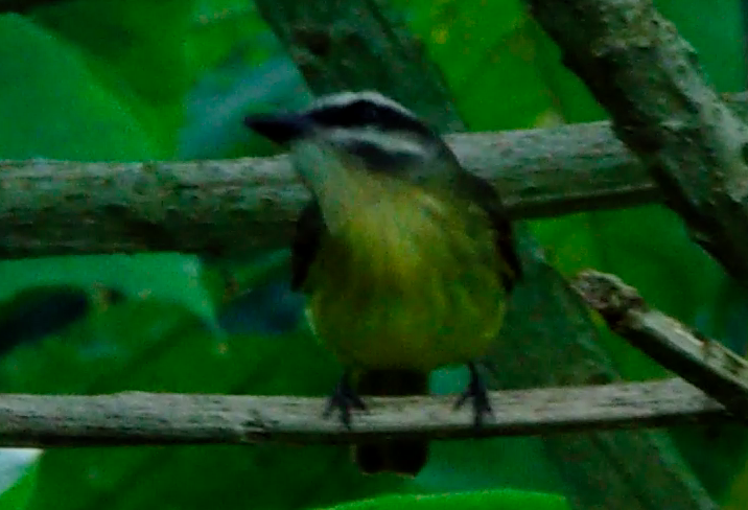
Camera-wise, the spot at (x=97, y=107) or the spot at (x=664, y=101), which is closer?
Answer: The spot at (x=664, y=101)
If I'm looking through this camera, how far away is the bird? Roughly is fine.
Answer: 66 centimeters
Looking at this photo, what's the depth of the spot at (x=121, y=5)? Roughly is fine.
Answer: 70 centimeters
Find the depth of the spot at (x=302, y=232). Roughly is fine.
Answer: 67 centimeters
